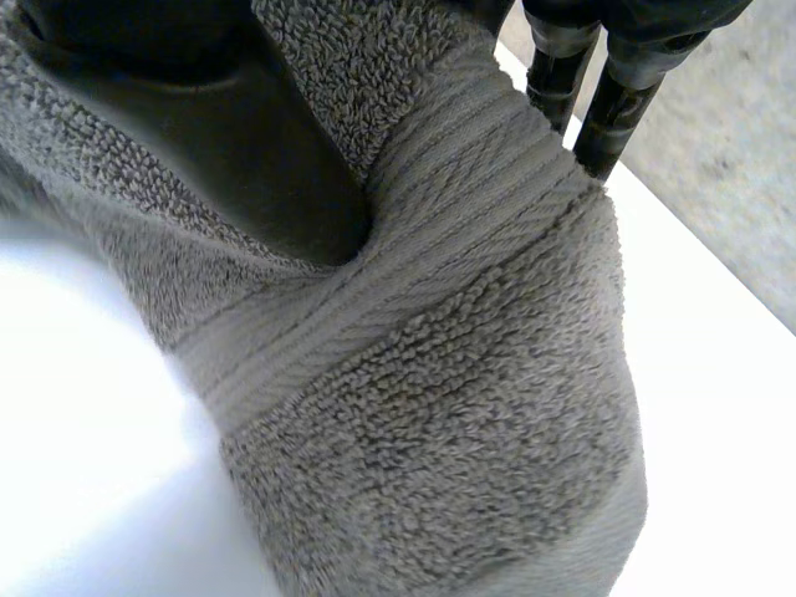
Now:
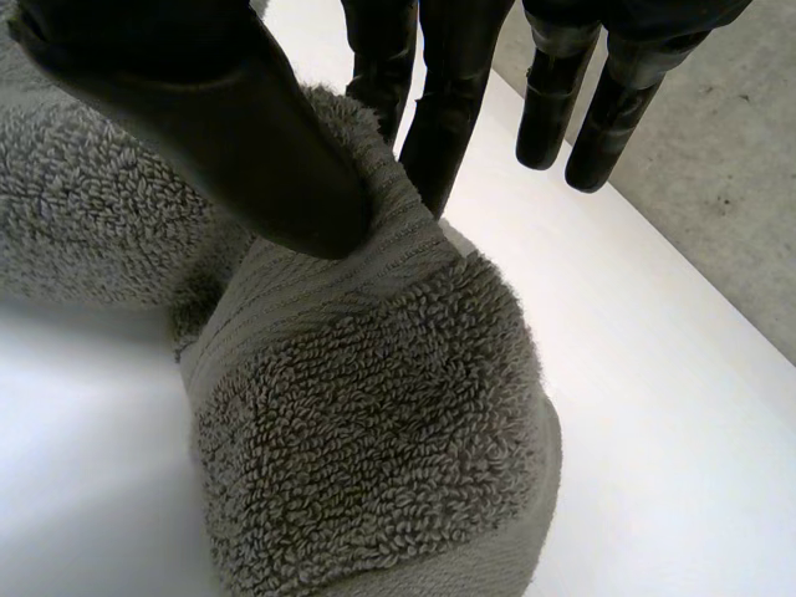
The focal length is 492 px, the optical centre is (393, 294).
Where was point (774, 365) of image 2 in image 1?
[767, 329]
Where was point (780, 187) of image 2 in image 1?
[779, 148]
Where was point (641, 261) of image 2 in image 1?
[632, 226]
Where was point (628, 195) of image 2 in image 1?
[626, 161]
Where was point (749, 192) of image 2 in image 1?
[747, 154]
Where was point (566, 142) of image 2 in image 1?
hidden
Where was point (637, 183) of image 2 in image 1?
[635, 148]
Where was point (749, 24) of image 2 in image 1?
out of view
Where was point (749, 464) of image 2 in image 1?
[725, 422]
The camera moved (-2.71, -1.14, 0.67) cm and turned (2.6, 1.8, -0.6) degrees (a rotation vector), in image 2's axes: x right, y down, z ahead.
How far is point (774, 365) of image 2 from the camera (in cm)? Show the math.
In image 1: (767, 329)
Lens distortion: small
With the camera's turn undone = (767, 329) rotated by (-2.6, -1.8, 0.6) degrees = (744, 354)
Parallax in x = 744 - 774 = -30 px
Pixels from centre = 744 - 393 = 351 px
Depth = (focal length * move right - pixels from centre * move ahead) / parallax = (492 * (-2.71) - 351 * 0.67) / (-30) = (-1333.32 - 235.17) / (-30) = -1568.49 / (-30) = 52.3 cm
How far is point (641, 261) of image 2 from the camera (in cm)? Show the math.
In image 1: (632, 226)
Lens distortion: small
With the camera's turn undone = (632, 226) rotated by (-2.6, -1.8, 0.6) degrees = (613, 252)
Parallax in x = 613 - 641 = -28 px
Pixels from centre = 613 - 393 = 220 px
Depth = (focal length * move right - pixels from centre * move ahead) / parallax = (492 * (-2.71) - 220 * 0.67) / (-28) = (-1333.32 - 147.4) / (-28) = -1480.72 / (-28) = 52.9 cm
